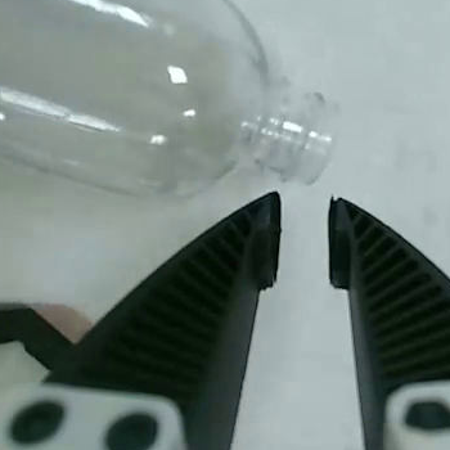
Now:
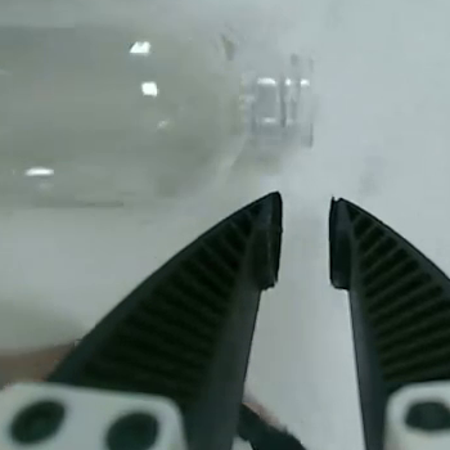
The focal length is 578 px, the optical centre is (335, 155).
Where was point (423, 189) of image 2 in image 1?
[360, 179]
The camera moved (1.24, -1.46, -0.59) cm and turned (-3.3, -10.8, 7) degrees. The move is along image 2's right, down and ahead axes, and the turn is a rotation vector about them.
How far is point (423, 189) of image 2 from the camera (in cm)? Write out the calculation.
In image 1: (360, 179)
Lens distortion: small
Without the rotation = (360, 179) rotated by (3.3, 10.8, -7) degrees = (472, 136)
Shift in y = 136 - 189 = -53 px
Pixels from centre = 136 - 155 = -19 px
Depth = (focal length · move down - pixels from centre · move ahead) / shift = (578 · (-1.46) - (-19) · (-0.59)) / (-53) = (-843.88 - 11.21) / (-53) = -855.09 / (-53) = 16.1 cm
